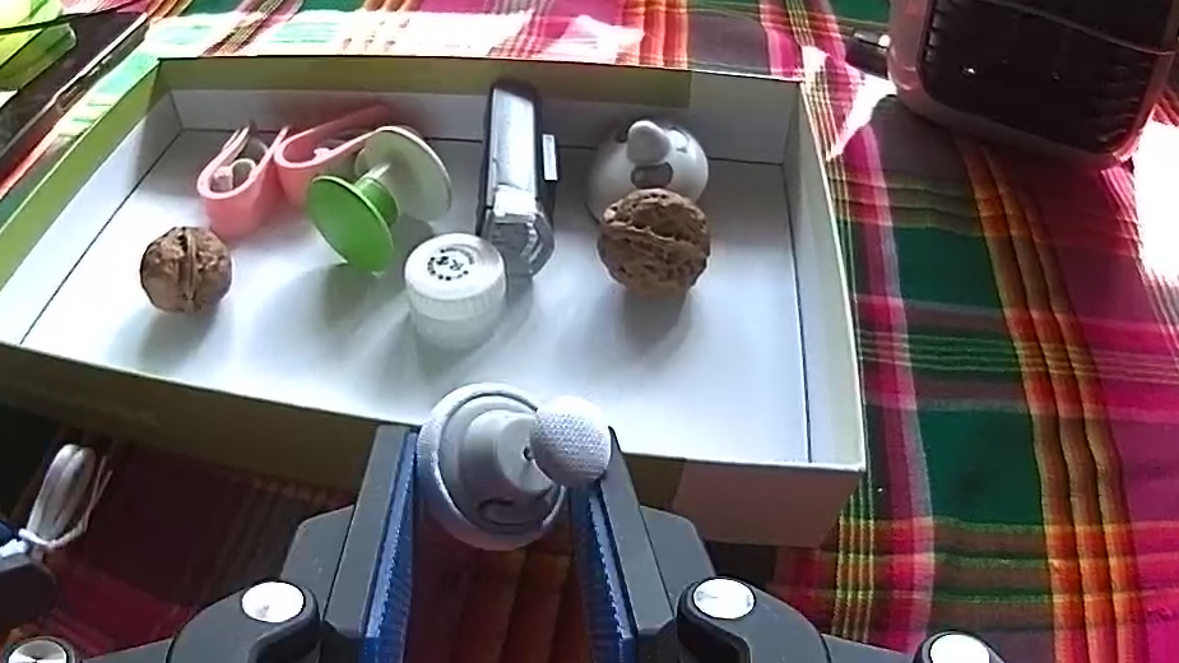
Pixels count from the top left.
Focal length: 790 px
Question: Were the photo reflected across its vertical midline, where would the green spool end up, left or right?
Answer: right

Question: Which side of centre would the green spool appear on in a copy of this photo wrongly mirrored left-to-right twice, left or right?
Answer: left

